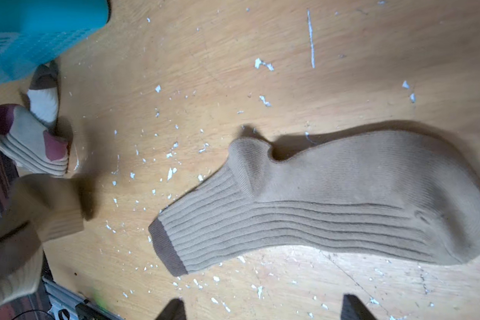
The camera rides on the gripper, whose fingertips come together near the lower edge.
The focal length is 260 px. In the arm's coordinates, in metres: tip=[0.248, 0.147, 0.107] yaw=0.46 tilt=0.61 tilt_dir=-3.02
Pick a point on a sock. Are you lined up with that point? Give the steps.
Sock: pixel (387, 193)
Going straight down, the gripper lands at: (338, 209)
Offset right in the picture ≈ 0.027 m
Offset up in the picture ≈ 0.017 m
Picture right, in the arm's axes = (cos(yaw), sin(yaw)) = (cos(0.46), sin(0.46)) = (0.896, 0.444)
Picture up, in the arm's axes = (-sin(yaw), cos(yaw)) = (-0.444, 0.896)
Move = offset right × picture right + offset up × picture up = 0.027 × (0.896, 0.444) + 0.017 × (-0.444, 0.896) = (0.017, 0.027) m
Goal = tip + move = (0.248, 0.147) + (0.017, 0.027) = (0.265, 0.174) m
Length of the move = √(0.017² + 0.027²) = 0.032 m
Lined up (within 0.02 m)? 0.032 ≥ 0.02, so no
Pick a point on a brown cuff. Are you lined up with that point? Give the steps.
Brown cuff: pixel (161, 241)
Going straight down, the gripper lands at: (338, 209)
Offset right in the picture ≈ -0.200 m
Offset up in the picture ≈ -0.090 m
Picture right, in the arm's axes = (cos(yaw), sin(yaw)) = (cos(0.46), sin(0.46)) = (0.896, 0.444)
Picture up, in the arm's axes = (-sin(yaw), cos(yaw)) = (-0.444, 0.896)
Move = offset right × picture right + offset up × picture up = -0.200 × (0.896, 0.444) + (-0.090) × (-0.444, 0.896) = (-0.139, -0.169) m
Goal = tip + move = (0.248, 0.147) + (-0.139, -0.169) = (0.109, -0.022) m
Length of the move = √((-0.139)² + (-0.169)²) = 0.219 m
Lined up (within 0.02 m)? 0.219 ≥ 0.02, so no
